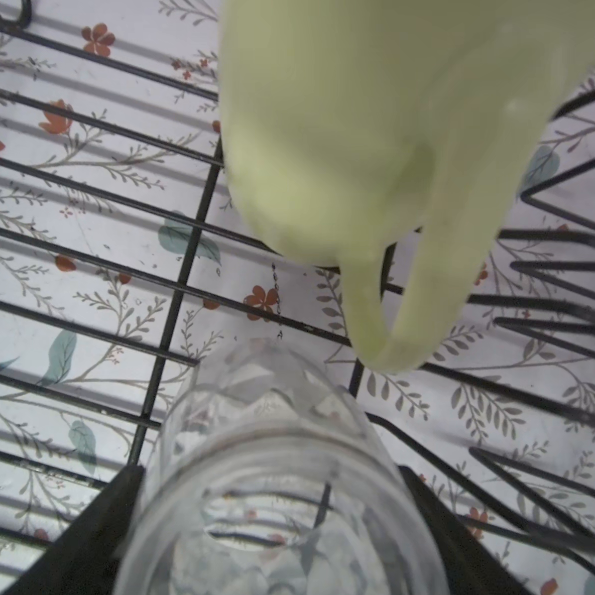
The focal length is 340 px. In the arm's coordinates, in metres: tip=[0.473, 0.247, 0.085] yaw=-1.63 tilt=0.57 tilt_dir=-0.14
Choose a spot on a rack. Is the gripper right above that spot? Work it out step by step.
Rack: at (574, 543)
Where the gripper would land: (262, 426)
Offset right in the image ≈ 0.154 m
Offset up in the image ≈ -0.054 m
Image right, in the arm's axes = (cos(yaw), sin(yaw)) = (cos(-1.63), sin(-1.63)) = (-0.059, -0.998)
Image up, in the arm's axes = (-sin(yaw), cos(yaw)) = (0.998, -0.059)
Move = offset right × image right + offset up × image up = 0.154 × (-0.059, -0.998) + (-0.054) × (0.998, -0.059) = (-0.063, -0.151) m
Goal = tip + move = (0.473, 0.247) + (-0.063, -0.151) = (0.410, 0.096) m
Length of the move = √((-0.063)² + (-0.151)²) = 0.164 m
Lined up (within 0.02 m)? 0.164 ≥ 0.02, so no
